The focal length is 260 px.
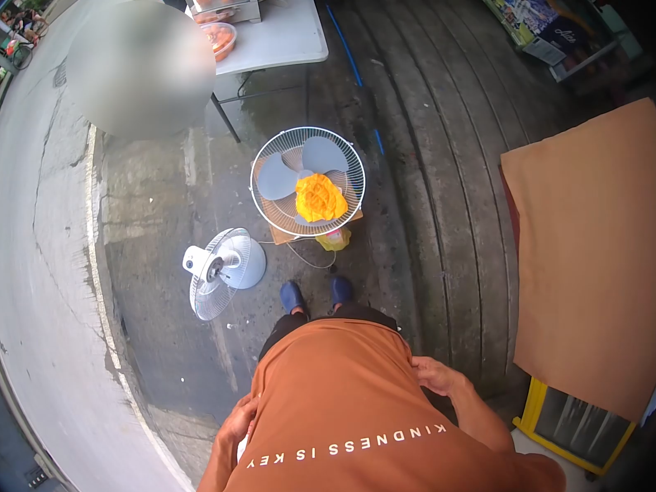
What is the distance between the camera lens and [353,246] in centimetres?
144.9

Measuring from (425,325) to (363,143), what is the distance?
3.736 ft

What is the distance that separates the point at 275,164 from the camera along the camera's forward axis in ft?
2.964

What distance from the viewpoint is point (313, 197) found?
0.903 metres

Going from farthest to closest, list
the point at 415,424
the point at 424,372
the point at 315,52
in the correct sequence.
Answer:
the point at 315,52 > the point at 424,372 > the point at 415,424

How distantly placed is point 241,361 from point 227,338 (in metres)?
0.171

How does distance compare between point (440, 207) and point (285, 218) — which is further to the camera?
point (440, 207)

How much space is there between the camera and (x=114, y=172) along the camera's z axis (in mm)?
1418

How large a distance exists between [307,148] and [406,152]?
0.739m

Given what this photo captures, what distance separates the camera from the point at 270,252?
1407 millimetres

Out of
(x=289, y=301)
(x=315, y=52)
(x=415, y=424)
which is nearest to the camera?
(x=415, y=424)

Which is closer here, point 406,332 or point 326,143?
point 326,143

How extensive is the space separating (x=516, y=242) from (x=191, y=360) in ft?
7.345

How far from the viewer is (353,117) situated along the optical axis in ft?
4.722

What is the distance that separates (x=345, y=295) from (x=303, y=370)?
3.495 ft

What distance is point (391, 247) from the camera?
56.13 inches

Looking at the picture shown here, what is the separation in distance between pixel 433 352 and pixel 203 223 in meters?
1.605

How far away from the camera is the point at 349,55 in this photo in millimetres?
1386

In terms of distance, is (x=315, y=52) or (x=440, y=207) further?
(x=440, y=207)

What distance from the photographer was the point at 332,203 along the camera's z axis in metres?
0.928

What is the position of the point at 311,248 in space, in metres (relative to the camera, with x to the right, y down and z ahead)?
(-0.090, 0.015, 1.416)

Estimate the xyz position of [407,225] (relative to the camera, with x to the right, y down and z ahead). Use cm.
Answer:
(45.5, -11.6, 141.0)

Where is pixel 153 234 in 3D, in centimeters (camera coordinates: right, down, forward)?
(-115.9, -7.5, 140.6)
